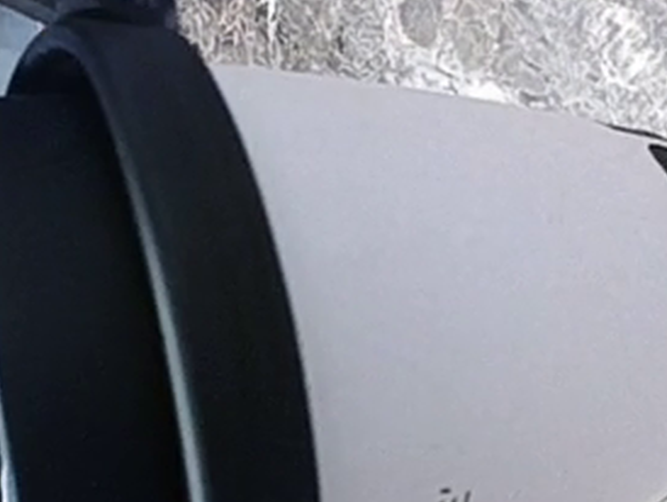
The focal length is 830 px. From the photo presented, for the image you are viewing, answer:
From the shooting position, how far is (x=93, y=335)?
0.201 ft

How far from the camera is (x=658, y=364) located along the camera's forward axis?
0.313 ft

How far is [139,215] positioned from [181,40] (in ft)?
0.069

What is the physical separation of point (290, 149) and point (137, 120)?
15mm

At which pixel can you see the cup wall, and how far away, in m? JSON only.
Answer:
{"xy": [507, 354], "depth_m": 0.079}

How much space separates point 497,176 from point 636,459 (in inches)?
1.50

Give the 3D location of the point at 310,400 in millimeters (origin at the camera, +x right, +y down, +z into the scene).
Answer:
(-2, 12, 64)

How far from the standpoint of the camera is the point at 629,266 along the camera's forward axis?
96 mm

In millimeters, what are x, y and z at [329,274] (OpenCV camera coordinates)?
(0, 2, 69)

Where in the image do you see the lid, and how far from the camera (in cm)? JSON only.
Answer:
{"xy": [139, 427], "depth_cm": 6.2}

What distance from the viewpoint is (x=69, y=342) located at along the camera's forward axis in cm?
6.0

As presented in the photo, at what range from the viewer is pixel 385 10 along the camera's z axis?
21.8cm

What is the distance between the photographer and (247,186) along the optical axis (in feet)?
0.219

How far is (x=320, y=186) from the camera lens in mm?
74

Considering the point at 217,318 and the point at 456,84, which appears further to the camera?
the point at 456,84

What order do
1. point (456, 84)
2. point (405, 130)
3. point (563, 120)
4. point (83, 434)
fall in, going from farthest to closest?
1. point (456, 84)
2. point (563, 120)
3. point (405, 130)
4. point (83, 434)

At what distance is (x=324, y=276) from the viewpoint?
0.226 feet

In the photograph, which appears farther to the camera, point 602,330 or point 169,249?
point 602,330
